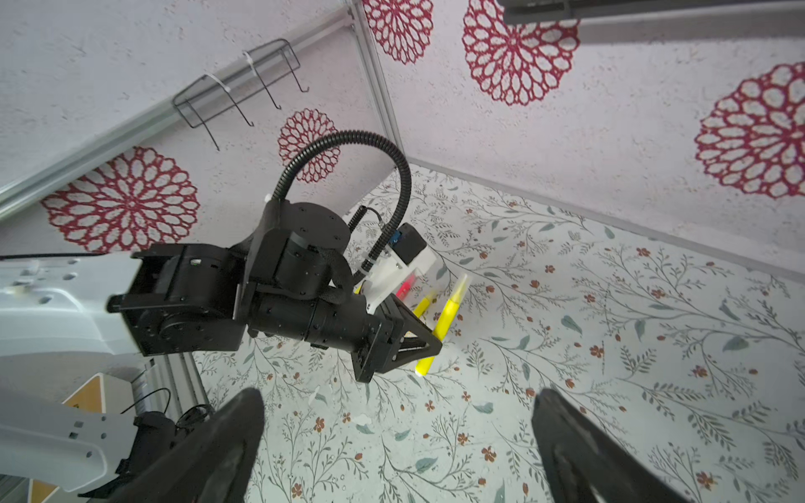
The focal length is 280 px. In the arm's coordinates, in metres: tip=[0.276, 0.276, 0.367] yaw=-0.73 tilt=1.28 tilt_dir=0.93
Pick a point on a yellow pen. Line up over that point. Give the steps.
Yellow pen: pixel (451, 308)
Where the gripper would land: below the image
Offset right in the image ≈ 0.008 m
Offset up in the image ≈ 0.161 m
Image right, in the arm's axes = (cos(yaw), sin(yaw)) = (cos(-0.73), sin(-0.73)) = (0.745, -0.667)
Image up, in the arm's axes = (-sin(yaw), cos(yaw)) = (0.667, 0.745)
Move = offset right * image right + offset up * image up = 0.008 * (0.745, -0.667) + 0.161 * (0.667, 0.745) = (0.113, 0.115) m
Target = tip + move = (0.276, 0.276) + (0.113, 0.115) = (0.389, 0.391) m
Length of the move = sqrt(0.113^2 + 0.115^2) = 0.161 m
Lined up already (within 0.02 m)? 0.161 >= 0.02, so no
